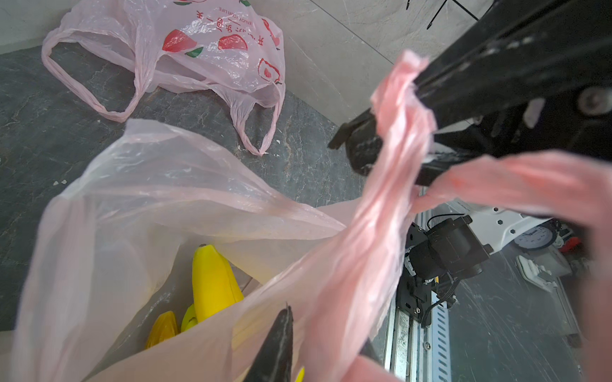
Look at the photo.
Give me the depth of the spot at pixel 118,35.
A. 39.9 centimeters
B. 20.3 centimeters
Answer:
A
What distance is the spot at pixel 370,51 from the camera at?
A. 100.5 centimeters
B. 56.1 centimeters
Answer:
B
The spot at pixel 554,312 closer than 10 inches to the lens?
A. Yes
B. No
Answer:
B
